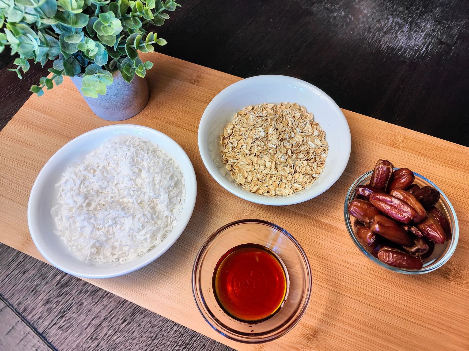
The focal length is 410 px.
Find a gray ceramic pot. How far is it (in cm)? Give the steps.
Pixel: (118, 97)
Endpoints: (85, 100), (148, 96)
Span in the image = sqrt((148 - 85)^2 + (100 - 96)^2) = 63 px
Physical span: about 6.3 cm
Distance = focal length * physical span / span in the image = 410 * 6.3 / 63 = 41.0 cm
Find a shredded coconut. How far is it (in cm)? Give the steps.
Pixel: (118, 200)
Endpoints: (65, 243), (172, 158)
Span in the image = sqrt((172 - 65)^2 + (243 - 158)^2) = 137 px
Physical span: about 12.1 cm
Distance = focal length * physical span / span in the image = 410 * 12.1 / 137 = 36.2 cm
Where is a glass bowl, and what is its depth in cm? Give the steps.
Pixel: (282, 253)
Endpoints: (236, 221), (269, 340)
Span in the image = sqrt((269 - 236)^2 + (340 - 221)^2) = 123 px
Physical span: about 10.1 cm
Distance = focal length * physical span / span in the image = 410 * 10.1 / 123 = 33.7 cm
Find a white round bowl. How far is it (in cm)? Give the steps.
Pixel: (50, 200)
Endpoints: (33, 241), (183, 151)
Span in the image = sqrt((183 - 33)^2 + (241 - 151)^2) = 175 px
Physical span: about 15.8 cm
Distance = focal length * physical span / span in the image = 410 * 15.8 / 175 = 37.0 cm
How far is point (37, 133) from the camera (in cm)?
43.5
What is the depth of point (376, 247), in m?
0.332
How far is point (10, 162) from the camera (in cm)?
42.1
